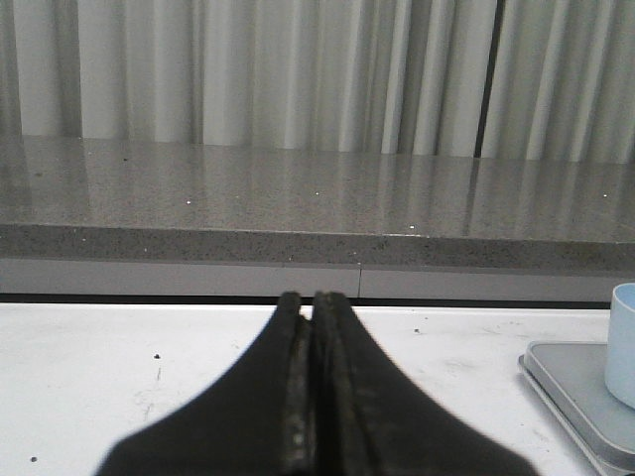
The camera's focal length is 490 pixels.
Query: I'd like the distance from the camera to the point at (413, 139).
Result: Approx. 124.1 centimeters.
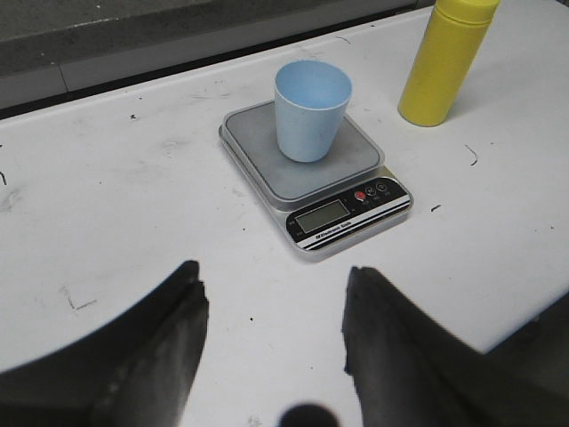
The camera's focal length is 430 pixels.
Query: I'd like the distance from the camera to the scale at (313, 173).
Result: Approx. 45.2 centimeters.
